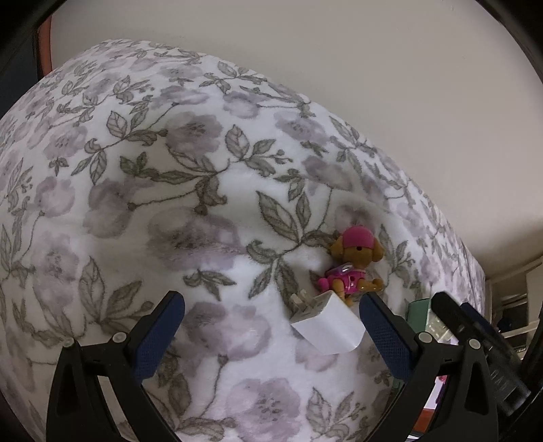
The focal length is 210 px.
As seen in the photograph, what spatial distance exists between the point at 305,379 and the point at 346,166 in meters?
0.244

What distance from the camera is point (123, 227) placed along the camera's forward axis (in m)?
0.136

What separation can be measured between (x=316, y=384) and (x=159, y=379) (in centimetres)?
12.6

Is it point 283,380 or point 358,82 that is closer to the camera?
point 283,380

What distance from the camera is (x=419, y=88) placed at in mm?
199

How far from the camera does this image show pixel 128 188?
14.7 centimetres

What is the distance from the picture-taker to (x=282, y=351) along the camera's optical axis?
5.72 inches

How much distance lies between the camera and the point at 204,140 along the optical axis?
7.51 inches

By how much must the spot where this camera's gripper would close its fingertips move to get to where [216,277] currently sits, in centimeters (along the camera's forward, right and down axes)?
(1.9, -4.1, -0.3)

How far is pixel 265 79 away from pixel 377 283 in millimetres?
332

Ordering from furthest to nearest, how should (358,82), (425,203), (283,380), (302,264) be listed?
1. (425,203)
2. (358,82)
3. (302,264)
4. (283,380)

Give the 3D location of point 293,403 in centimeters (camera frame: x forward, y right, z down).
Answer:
(13.0, 1.9, 13.9)

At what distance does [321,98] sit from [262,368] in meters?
0.369

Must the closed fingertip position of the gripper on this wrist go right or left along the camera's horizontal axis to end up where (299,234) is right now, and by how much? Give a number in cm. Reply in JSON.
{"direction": "right", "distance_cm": 2.6}

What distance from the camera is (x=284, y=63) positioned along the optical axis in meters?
0.256

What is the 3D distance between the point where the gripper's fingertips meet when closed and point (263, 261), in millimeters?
39

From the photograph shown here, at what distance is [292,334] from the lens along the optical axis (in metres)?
0.153

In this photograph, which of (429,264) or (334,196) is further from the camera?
(429,264)

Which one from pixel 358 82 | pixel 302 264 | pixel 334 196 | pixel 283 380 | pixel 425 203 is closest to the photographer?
pixel 283 380

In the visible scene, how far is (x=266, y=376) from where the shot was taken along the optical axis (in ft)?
0.438

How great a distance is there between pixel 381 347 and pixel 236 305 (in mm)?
105

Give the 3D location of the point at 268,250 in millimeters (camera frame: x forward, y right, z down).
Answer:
(172, -2, 13)

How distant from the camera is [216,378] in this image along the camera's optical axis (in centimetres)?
12.2

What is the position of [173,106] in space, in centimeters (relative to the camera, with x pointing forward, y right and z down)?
(19.5, -11.6, -15.2)

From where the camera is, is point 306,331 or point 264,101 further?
point 264,101

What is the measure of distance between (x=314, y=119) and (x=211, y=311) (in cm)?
27.4

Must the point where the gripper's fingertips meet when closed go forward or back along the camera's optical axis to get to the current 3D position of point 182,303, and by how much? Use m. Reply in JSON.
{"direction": "back", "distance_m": 0.025}
